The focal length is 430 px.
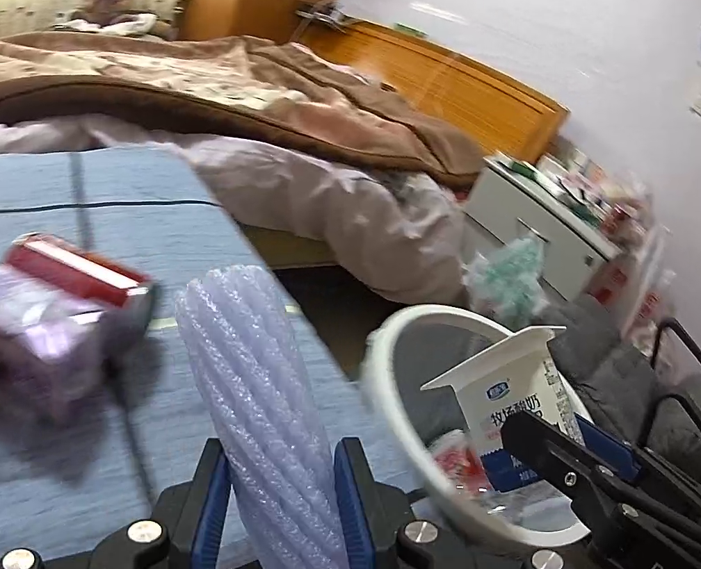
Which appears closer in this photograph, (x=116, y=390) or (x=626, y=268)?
(x=116, y=390)

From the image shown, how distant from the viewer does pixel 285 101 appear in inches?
38.01

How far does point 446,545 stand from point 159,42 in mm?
2000

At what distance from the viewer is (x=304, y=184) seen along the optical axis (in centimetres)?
72.8

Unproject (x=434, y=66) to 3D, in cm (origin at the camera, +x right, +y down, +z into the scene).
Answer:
(36.0, -86.6, 152.3)

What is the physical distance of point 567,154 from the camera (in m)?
1.262

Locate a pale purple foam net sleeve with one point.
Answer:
[269, 417]

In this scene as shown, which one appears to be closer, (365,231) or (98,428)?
(98,428)

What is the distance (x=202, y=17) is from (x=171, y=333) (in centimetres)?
242.9

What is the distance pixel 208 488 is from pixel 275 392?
0.107 feet

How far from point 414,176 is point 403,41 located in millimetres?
1042

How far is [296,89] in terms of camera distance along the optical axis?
1.404 metres

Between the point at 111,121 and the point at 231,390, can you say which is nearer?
the point at 231,390

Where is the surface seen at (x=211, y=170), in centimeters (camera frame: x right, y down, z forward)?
(-20.6, -17.9, 61.5)

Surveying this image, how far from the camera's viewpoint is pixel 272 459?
4.09 inches

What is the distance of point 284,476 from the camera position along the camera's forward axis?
0.340 ft

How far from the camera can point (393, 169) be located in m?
0.930

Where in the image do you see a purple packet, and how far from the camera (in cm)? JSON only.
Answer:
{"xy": [35, 342], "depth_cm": 13.4}

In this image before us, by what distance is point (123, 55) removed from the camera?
1302 mm
